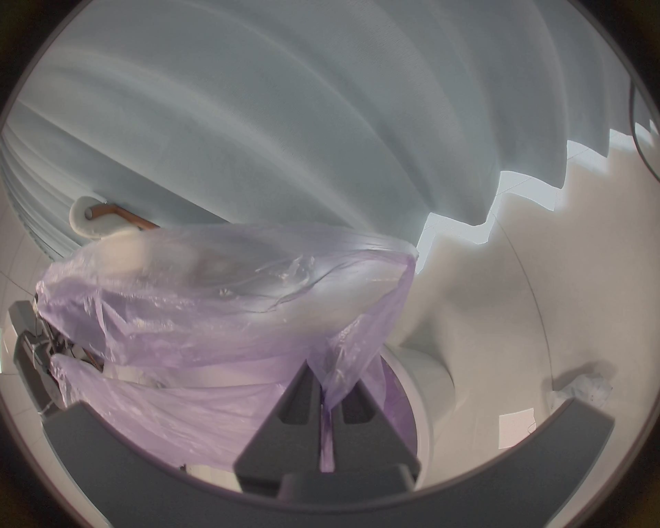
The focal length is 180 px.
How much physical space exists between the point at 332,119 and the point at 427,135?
13.3 cm

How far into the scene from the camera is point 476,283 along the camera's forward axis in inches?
10.96

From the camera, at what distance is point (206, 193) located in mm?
283

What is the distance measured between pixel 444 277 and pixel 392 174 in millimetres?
232

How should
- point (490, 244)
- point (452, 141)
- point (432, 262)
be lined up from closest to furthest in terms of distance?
1. point (452, 141)
2. point (490, 244)
3. point (432, 262)

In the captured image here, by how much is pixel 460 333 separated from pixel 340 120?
0.406 meters

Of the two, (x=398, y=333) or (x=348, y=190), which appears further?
(x=398, y=333)

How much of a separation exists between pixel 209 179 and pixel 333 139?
238 mm

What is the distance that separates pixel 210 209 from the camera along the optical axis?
300mm

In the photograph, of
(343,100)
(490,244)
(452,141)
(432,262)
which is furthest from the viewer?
(432,262)

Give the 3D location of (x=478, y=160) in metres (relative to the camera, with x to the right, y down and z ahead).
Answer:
(0.207, -0.146, 0.178)

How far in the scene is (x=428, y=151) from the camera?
214mm

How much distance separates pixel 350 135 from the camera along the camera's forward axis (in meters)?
0.227

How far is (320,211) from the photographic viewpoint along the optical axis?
397 mm

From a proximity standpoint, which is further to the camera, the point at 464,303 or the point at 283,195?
the point at 283,195

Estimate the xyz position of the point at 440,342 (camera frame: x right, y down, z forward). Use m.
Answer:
(0.210, 0.147, 0.289)

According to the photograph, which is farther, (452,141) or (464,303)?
(464,303)

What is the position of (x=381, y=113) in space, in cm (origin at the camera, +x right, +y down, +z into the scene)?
(7.3, -21.6, 20.0)

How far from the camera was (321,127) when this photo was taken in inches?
7.98

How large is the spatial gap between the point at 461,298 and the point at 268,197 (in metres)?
0.432

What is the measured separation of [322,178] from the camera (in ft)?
0.715

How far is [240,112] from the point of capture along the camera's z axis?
0.475ft

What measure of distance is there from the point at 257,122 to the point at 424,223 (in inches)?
14.62
